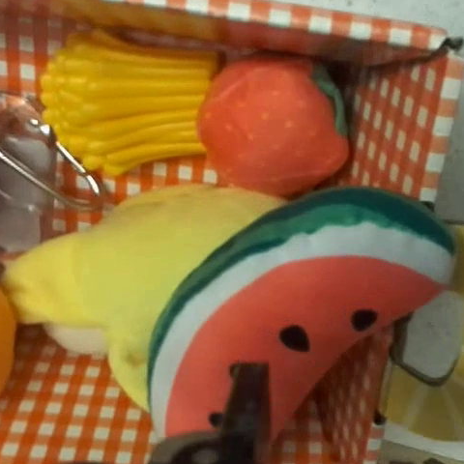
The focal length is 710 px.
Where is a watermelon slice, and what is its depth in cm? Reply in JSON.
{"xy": [338, 262], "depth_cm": 18.8}
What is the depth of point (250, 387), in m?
0.142
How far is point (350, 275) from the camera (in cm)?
18.9
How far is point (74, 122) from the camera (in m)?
0.261
